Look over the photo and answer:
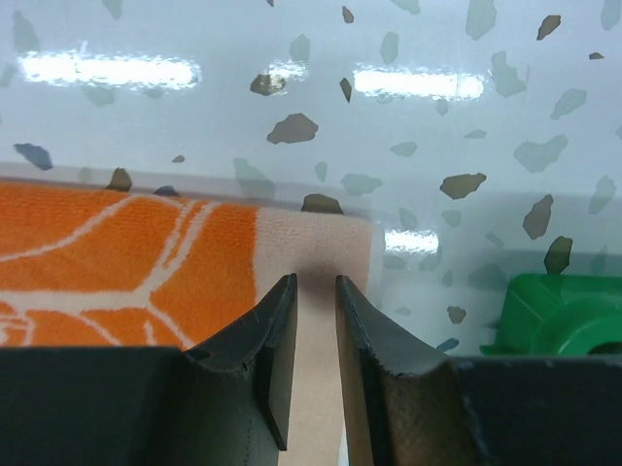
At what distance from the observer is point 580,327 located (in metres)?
0.12

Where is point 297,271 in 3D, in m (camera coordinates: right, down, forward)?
(-0.009, 0.015, 0.172)

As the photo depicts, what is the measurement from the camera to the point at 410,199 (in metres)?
0.17

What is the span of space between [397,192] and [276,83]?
0.07 metres

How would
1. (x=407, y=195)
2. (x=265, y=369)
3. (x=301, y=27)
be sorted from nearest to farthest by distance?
(x=265, y=369) → (x=301, y=27) → (x=407, y=195)

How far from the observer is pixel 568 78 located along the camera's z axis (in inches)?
6.02

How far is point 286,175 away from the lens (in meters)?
0.17

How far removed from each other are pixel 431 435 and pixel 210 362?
1.60 inches

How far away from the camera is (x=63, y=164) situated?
0.535 ft

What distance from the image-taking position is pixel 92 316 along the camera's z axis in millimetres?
176

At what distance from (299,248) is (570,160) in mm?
124

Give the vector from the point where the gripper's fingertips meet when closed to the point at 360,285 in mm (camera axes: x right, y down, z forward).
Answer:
(21, 4, 28)

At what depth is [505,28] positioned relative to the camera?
0.15 metres

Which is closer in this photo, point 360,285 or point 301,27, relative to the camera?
point 301,27

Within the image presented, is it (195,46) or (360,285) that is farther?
(360,285)

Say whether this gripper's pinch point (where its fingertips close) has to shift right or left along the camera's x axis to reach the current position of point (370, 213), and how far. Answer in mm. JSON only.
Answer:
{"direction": "right", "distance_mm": 25}

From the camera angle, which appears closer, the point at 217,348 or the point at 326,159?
the point at 217,348

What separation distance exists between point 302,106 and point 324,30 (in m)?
0.03

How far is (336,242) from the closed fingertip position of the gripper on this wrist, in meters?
0.03

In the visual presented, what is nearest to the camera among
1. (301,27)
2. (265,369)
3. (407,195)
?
(265,369)

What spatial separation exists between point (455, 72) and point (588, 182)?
0.08m

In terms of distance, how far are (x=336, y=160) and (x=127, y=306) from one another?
11.6cm

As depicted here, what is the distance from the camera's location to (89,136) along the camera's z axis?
159 millimetres

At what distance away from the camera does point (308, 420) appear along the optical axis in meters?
0.20

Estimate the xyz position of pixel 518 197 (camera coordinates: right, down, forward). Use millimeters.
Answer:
(89, -19, 170)

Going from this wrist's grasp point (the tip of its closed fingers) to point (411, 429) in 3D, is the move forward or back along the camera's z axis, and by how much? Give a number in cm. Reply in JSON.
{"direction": "back", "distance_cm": 9.9}

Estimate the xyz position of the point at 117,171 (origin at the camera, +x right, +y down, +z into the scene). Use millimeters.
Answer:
(-87, -29, 164)
